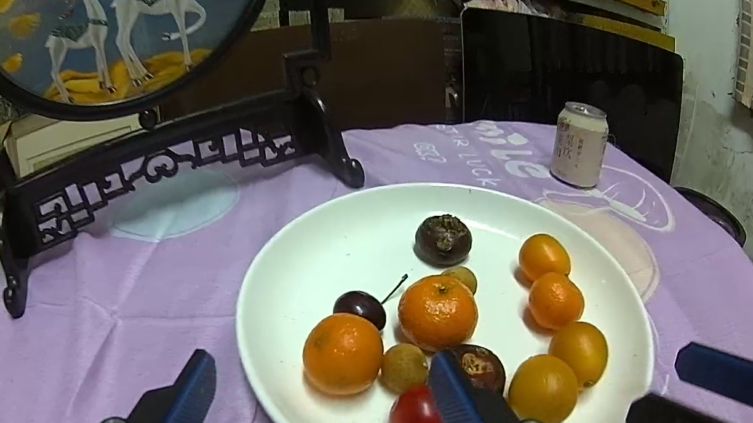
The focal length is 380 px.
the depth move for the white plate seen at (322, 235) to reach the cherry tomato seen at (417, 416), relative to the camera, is closer
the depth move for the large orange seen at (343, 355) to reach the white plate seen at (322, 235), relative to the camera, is farther
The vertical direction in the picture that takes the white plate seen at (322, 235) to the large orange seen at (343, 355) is down.
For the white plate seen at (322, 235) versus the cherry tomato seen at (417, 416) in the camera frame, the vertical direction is up.
